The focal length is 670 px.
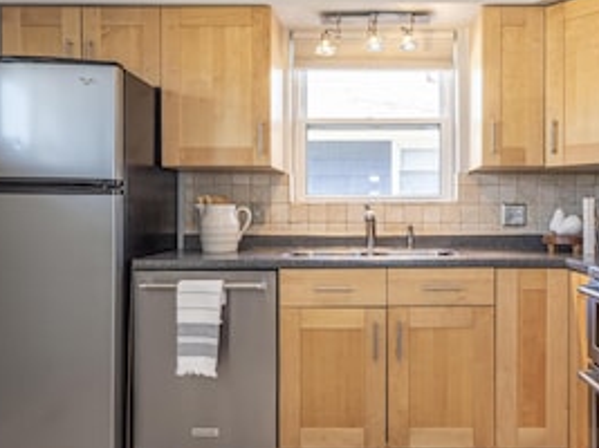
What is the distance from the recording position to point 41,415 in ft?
9.15

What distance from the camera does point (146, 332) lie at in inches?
114

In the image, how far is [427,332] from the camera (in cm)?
283

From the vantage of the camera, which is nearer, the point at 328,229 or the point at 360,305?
the point at 360,305

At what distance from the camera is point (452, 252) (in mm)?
3248

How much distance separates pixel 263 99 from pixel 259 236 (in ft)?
2.48

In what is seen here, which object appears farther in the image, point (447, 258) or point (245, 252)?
point (245, 252)

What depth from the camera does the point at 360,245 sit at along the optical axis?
3.48 m

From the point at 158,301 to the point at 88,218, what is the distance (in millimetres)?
449

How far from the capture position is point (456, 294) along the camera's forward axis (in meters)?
2.81

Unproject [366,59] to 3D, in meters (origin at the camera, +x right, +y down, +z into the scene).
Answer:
(0.38, -0.91, 3.55)

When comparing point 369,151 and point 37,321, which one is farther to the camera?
point 369,151

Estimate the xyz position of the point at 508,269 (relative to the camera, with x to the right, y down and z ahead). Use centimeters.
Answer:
(90, 19, 279)

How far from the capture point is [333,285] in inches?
112

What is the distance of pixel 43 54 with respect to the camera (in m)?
3.25

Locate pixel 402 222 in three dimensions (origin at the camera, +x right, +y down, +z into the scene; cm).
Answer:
(55, -1, 346)

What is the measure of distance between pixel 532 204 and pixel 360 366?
4.23 feet

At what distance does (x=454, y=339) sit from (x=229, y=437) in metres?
1.02

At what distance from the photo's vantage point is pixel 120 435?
112 inches

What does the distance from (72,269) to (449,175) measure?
1.92m

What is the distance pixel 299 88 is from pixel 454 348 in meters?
1.64
